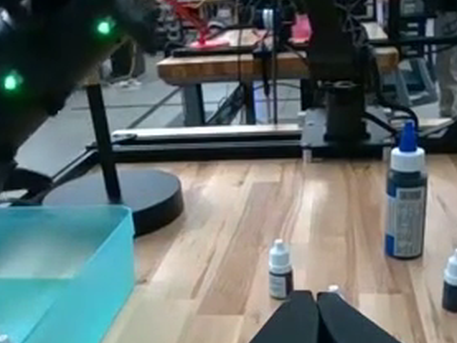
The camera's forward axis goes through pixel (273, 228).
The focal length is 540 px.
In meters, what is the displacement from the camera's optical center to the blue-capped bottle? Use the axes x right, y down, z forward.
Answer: (0.111, -0.039, 0.443)
